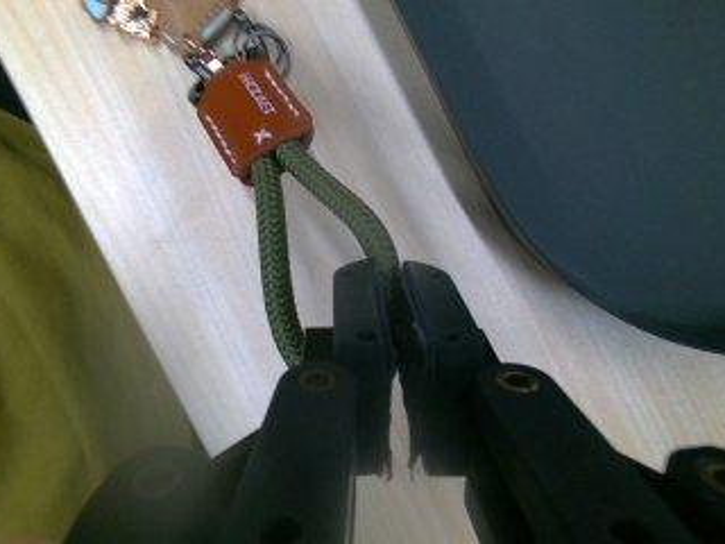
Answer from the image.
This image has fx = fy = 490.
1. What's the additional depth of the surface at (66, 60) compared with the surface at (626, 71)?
About 25 mm.
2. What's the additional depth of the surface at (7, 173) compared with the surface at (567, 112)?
About 77 mm.
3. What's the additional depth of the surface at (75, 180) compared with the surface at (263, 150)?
About 43 mm.
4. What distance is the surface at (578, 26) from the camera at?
About 145 mm.
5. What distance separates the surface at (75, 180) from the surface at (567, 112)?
About 168 mm.
